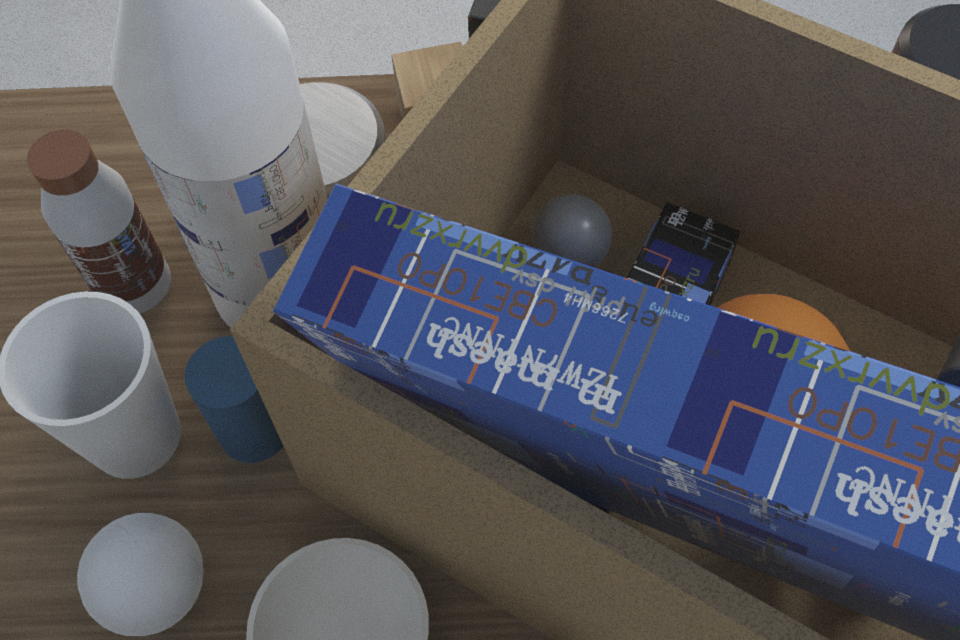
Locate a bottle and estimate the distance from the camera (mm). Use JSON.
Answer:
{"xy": [97, 221], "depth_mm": 534}

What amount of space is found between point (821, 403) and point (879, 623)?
0.270 m

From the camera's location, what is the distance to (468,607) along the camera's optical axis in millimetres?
525

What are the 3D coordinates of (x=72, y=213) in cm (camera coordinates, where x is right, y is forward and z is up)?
(-20.0, 52.8, 5.2)

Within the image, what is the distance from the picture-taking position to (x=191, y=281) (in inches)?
24.35

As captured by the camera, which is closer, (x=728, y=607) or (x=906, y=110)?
(x=728, y=607)

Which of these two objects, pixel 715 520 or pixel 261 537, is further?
pixel 261 537

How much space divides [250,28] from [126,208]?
0.158 meters

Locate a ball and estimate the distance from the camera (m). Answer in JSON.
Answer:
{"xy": [140, 574], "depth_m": 0.481}

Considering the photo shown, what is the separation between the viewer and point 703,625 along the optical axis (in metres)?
0.374

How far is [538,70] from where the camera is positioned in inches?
21.49

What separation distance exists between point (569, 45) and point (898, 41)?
166mm

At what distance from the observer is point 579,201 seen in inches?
23.04

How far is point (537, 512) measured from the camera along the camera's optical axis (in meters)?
0.377

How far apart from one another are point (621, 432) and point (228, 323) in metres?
0.346

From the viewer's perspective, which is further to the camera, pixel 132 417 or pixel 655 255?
pixel 655 255

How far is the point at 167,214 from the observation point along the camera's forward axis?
64.2 centimetres

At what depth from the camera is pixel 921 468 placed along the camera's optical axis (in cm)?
28.4

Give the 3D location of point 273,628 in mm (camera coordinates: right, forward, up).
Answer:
(-98, 509, -146)
